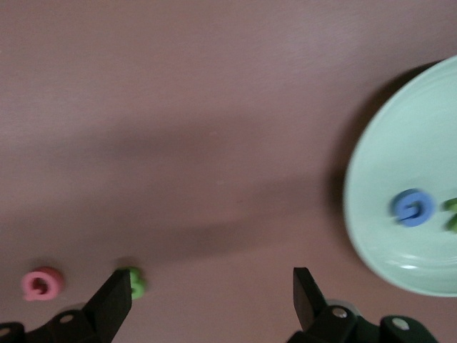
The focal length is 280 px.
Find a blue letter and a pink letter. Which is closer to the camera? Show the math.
Blue letter: pixel (413, 207), depth ≈ 22.9 cm
Pink letter: pixel (43, 284), depth ≈ 26.7 cm
Comparison: 22.9 < 26.7
Closer: blue letter
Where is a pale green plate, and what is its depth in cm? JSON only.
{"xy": [400, 143], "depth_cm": 22.0}
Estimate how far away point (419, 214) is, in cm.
23.1
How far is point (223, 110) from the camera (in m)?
0.220
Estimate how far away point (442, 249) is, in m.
0.244
